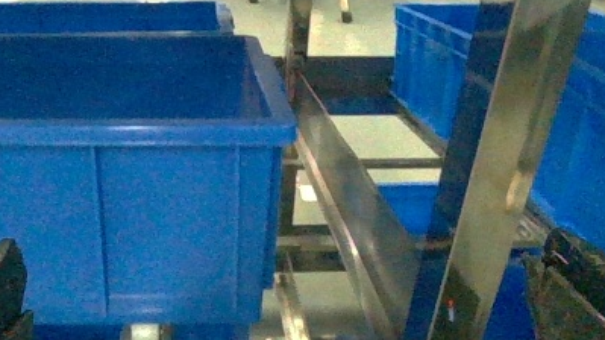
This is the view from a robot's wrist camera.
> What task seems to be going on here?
Possibly handling bins on a metal rack
> The gripper must shift which way to line up with the large blue crate seen at 20,172, left or right? Reply in plain English.
Left, that's it.
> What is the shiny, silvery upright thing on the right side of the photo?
It looks like a metal post that is part of a frame or rack.
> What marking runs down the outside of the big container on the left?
Raised vertical ribs
